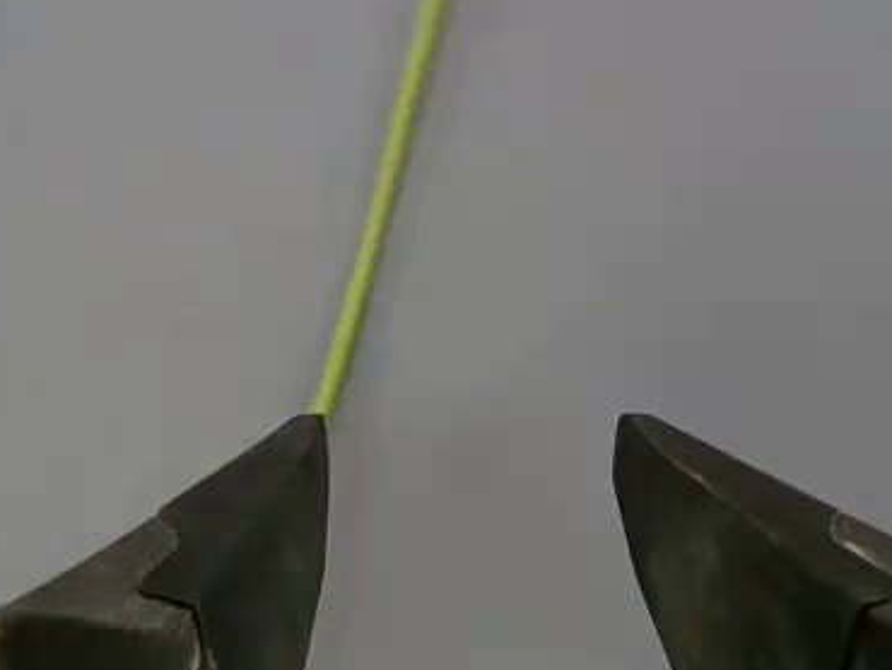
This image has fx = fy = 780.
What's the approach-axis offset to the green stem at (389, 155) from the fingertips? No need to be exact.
9 cm
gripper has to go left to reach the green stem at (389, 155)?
Yep
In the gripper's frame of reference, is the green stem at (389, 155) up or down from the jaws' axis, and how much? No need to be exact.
3 cm up
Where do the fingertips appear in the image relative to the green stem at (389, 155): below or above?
Below
